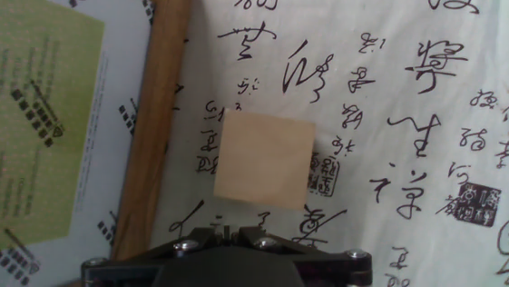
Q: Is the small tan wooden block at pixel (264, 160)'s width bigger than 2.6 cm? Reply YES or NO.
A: YES.
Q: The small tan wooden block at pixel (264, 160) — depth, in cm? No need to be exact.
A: 28 cm.
